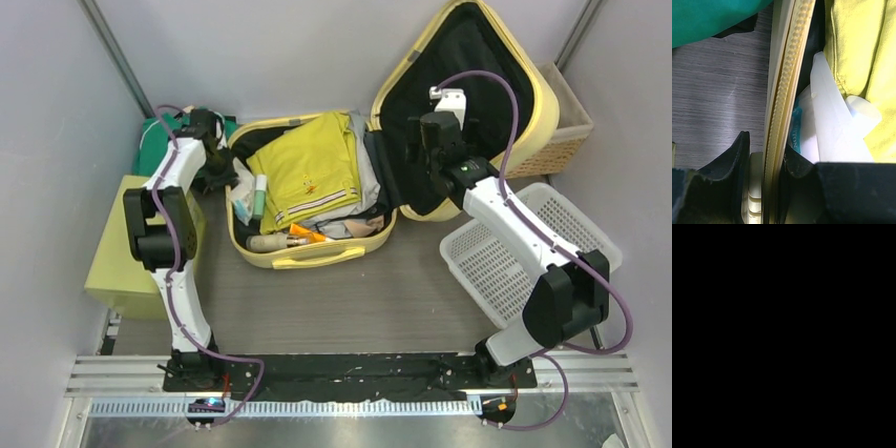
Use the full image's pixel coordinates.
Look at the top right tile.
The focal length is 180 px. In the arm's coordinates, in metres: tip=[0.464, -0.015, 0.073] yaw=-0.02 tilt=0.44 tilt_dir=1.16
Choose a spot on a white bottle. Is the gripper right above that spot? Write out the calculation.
White bottle: at (831, 121)
Where the gripper would land: (754, 108)
Offset right in the image: about 0.032 m
Offset up in the image: about 0.034 m (measured in the arm's xy plane; from this camera angle, the point appears below the landing spot)
Image right, in the arm's axes = (cos(yaw), sin(yaw)) = (cos(-0.02), sin(-0.02)) = (1.000, -0.020)
Image up, in the arm's axes = (-sin(yaw), cos(yaw)) = (0.020, 1.000)
Move = offset right * image right + offset up * image up = 0.032 * (1.000, -0.020) + 0.034 * (0.020, 1.000) = (0.033, 0.033) m
New position = tip + move = (0.464, -0.015) + (0.033, 0.033) = (0.497, 0.018) m
Distance to move = sqrt(0.033^2 + 0.033^2) = 0.047 m
Lined up (within 0.02 m)? 0.047 >= 0.02, so no
